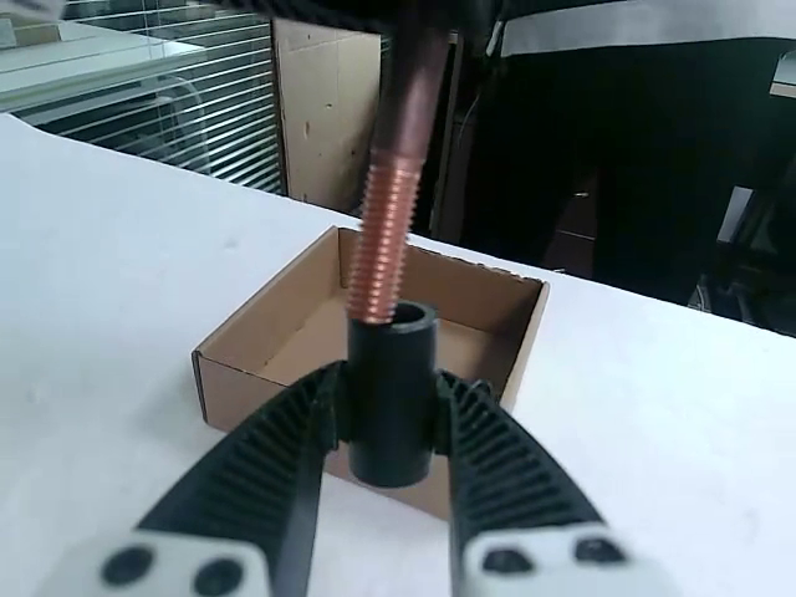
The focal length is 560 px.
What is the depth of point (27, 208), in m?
0.471
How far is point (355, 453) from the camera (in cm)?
13.5
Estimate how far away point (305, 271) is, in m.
0.363
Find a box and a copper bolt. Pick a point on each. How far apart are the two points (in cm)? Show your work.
Box: at (286, 332), depth ≈ 35.7 cm
Copper bolt: at (407, 111), depth ≈ 11.0 cm
Offset in the image plane ≈ 9.7 cm
Depth offset = 35.7 - 11.0 = 24.7 cm
Distance = sqrt(offset in the image plane^2 + depth offset^2) = sqrt(9.7^2 + 24.7^2) = 26.5 cm
